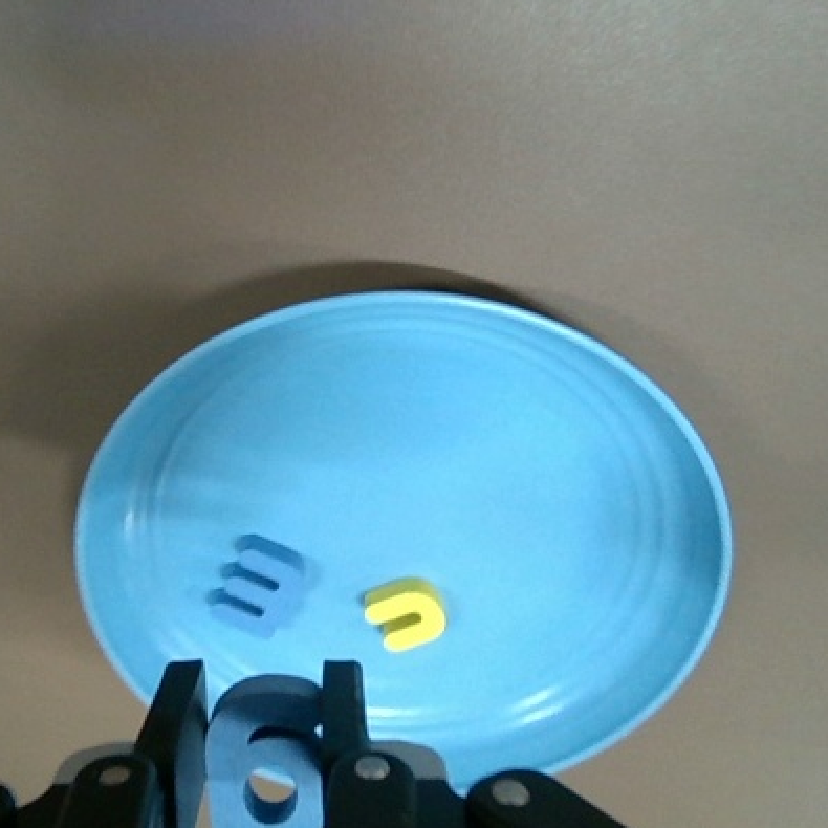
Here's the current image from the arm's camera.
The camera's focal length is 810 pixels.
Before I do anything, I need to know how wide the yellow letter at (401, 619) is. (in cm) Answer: around 2.4 cm
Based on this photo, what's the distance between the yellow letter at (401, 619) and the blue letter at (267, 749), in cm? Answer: around 13.5 cm
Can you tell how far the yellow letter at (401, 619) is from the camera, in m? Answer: around 0.274 m
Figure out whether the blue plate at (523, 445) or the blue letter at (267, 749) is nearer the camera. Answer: the blue letter
